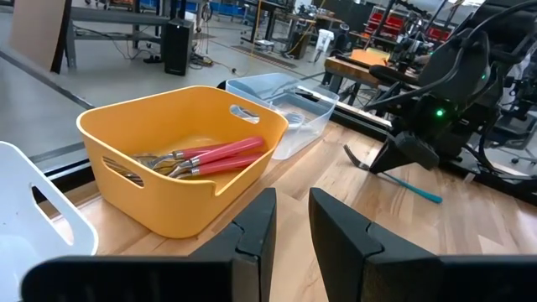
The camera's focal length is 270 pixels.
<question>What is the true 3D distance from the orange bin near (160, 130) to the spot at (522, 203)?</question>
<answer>approximately 629 millimetres</answer>
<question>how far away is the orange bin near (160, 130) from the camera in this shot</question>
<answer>approximately 334 millimetres</answer>
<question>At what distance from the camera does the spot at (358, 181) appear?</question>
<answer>approximately 419 millimetres</answer>
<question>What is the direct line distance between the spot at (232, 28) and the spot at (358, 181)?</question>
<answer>approximately 5786 millimetres</answer>
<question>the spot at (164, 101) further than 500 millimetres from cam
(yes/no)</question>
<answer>no</answer>
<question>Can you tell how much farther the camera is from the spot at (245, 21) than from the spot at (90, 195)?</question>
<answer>approximately 5375 millimetres</answer>
